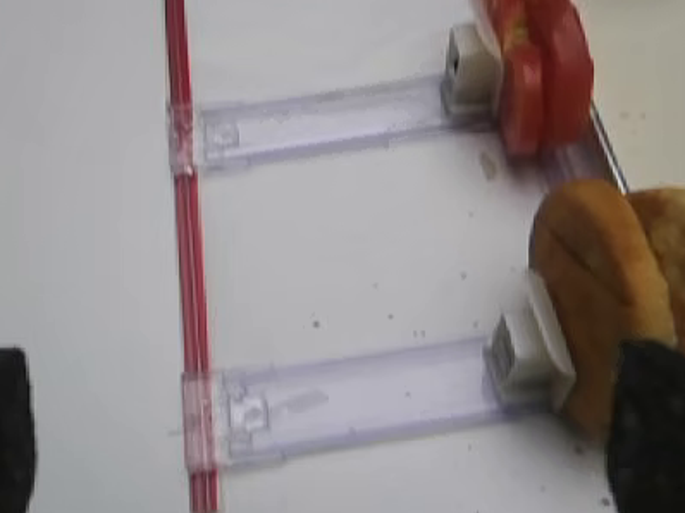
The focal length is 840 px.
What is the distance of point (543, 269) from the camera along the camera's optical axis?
31.3 cm

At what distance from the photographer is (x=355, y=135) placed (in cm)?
39.6

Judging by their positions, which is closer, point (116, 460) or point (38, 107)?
point (116, 460)

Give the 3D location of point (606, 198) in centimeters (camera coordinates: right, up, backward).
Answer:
(8.5, 1.9, -27.3)

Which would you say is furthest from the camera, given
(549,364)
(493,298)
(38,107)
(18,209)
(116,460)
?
(38,107)

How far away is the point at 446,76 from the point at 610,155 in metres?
0.08

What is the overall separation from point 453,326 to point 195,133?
15.5cm

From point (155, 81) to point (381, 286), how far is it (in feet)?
0.53

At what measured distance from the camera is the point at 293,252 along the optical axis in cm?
36.8

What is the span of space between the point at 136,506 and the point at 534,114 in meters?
0.22

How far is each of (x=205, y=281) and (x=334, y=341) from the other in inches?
2.47

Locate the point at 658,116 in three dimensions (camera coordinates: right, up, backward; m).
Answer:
(0.145, 0.065, -0.390)

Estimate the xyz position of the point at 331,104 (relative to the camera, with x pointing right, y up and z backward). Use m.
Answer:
(-0.005, 0.074, -0.406)

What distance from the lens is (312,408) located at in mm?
335

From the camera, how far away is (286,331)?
0.35 meters

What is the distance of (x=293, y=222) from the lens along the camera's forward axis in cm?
37.5

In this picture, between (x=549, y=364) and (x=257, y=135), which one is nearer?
(x=549, y=364)

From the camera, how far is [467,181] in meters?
0.38

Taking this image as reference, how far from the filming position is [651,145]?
0.38 m

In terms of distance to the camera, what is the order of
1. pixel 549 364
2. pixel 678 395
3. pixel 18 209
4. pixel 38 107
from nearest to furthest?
pixel 678 395, pixel 549 364, pixel 18 209, pixel 38 107

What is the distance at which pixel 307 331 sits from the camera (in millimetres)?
350

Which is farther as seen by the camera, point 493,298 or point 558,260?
point 493,298

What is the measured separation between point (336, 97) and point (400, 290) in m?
0.11
